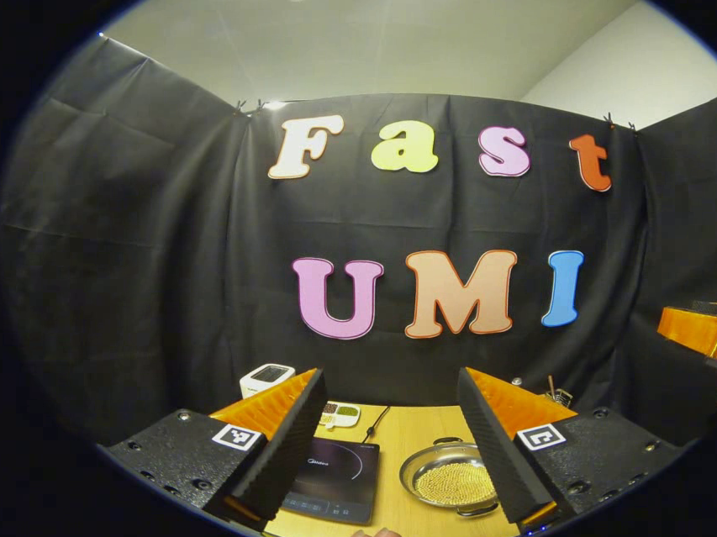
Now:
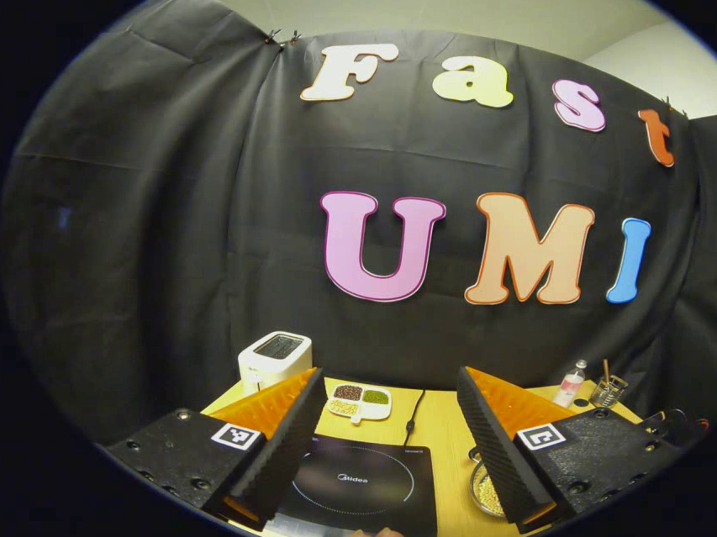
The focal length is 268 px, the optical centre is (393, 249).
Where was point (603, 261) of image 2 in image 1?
[535, 292]
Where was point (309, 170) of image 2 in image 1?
[281, 239]
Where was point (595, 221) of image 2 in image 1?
[518, 260]
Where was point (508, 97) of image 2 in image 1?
[434, 161]
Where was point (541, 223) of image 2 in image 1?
[465, 270]
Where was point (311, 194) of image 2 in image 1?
[285, 259]
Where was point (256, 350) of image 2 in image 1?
[253, 376]
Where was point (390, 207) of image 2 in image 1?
[342, 269]
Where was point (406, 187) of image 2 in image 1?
[354, 251]
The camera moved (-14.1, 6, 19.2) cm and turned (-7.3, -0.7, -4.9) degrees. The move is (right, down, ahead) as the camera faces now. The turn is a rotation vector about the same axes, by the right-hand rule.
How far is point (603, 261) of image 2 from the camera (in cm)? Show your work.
Match in image 1: (535, 292)
Lens distortion: too large to triangulate
Estimated depth ≈ 57.2 cm
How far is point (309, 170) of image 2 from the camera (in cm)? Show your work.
Match in image 1: (281, 239)
Lens distortion: too large to triangulate
Estimated depth ≈ 65.4 cm
